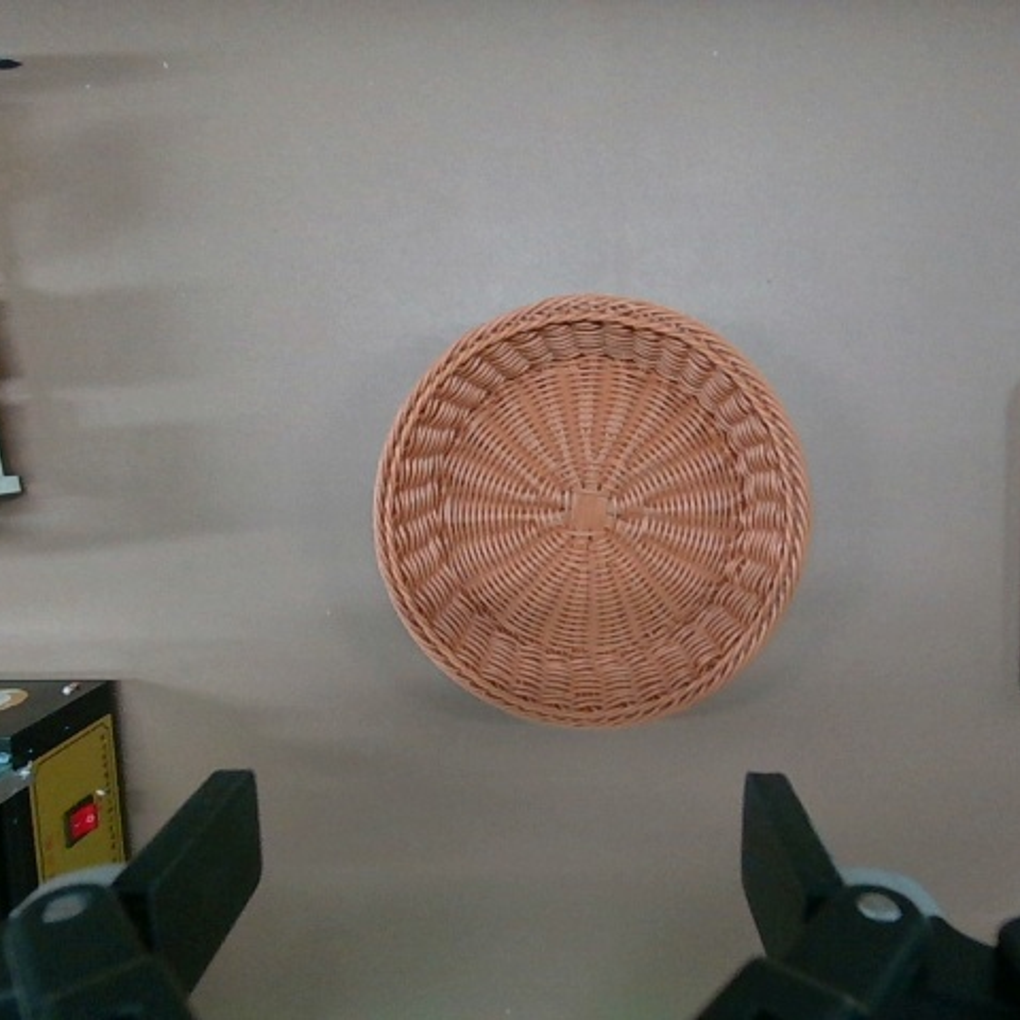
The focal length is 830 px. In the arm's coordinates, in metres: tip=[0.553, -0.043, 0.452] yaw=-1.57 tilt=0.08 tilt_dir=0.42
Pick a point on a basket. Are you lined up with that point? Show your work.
Basket: at (593, 511)
Spot straight below the gripper: (568, 535)
Offset right in the image ~ 0.019 m
Offset up in the image ~ 0.017 m
Image right, in the arm's axes = (cos(yaw), sin(yaw)) = (cos(-1.57), sin(-1.57)) = (0.001, -1.000)
Image up, in the arm's axes = (-sin(yaw), cos(yaw)) = (1.000, 0.001)
Move = offset right * image right + offset up * image up = 0.019 * (0.001, -1.000) + 0.017 * (1.000, 0.001) = (0.017, -0.019) m
New position = tip + move = (0.553, -0.043) + (0.017, -0.019) = (0.570, -0.062) m
Distance to move = sqrt(0.017**2 + (-0.019)**2) = 0.025 m
Lined up (within 0.02 m)? 0.025 >= 0.02, so no
